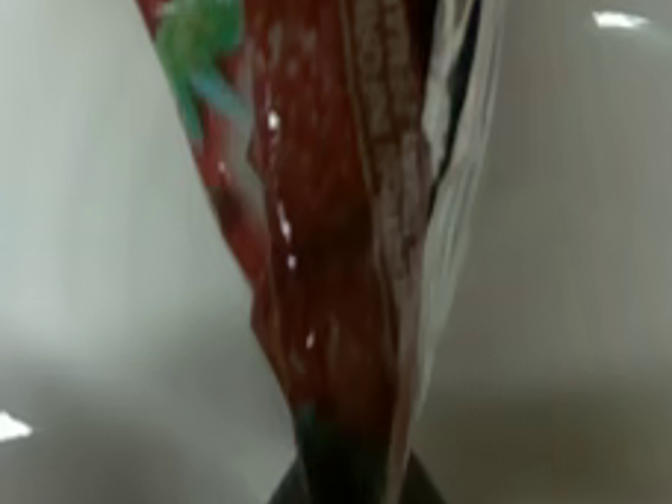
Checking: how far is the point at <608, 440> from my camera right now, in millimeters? around 98 mm
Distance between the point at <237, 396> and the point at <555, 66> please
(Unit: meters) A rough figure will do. around 0.05 m
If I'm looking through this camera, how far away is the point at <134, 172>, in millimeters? around 94 mm
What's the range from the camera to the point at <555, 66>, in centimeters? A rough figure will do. around 9 cm
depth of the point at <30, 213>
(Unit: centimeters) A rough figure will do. around 10 cm
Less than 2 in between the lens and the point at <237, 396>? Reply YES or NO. NO
